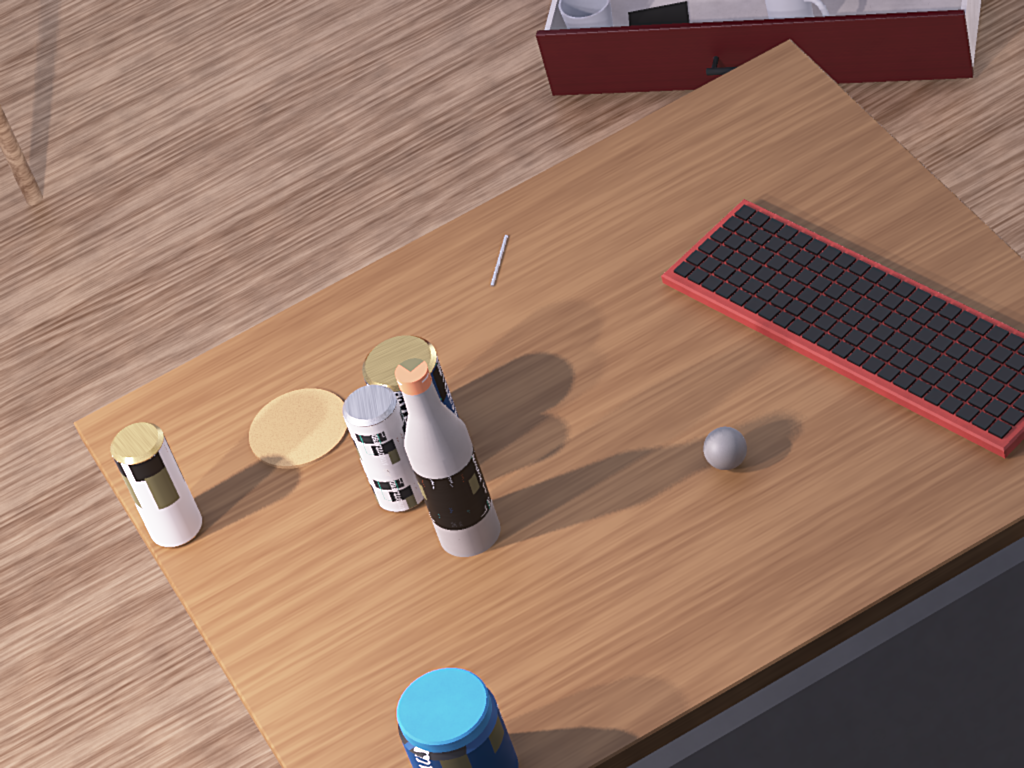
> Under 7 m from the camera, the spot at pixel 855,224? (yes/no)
Yes.
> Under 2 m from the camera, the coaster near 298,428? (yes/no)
No.
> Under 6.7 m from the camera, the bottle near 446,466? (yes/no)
Yes.
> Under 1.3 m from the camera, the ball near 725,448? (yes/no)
No.
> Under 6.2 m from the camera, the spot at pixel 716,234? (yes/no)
Yes.
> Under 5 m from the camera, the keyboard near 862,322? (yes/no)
Yes.
